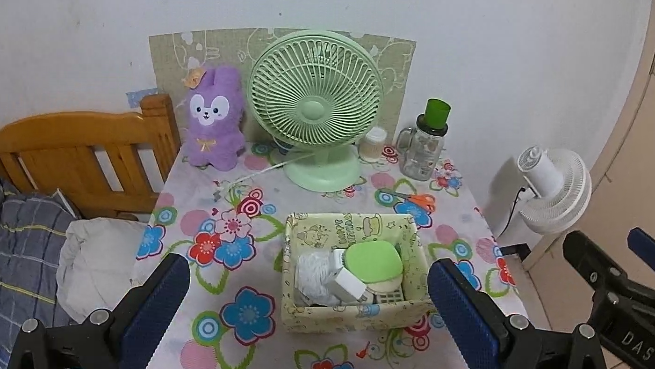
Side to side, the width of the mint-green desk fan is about 0.210 m.
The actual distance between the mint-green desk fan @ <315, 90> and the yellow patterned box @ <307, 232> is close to 0.212 m.
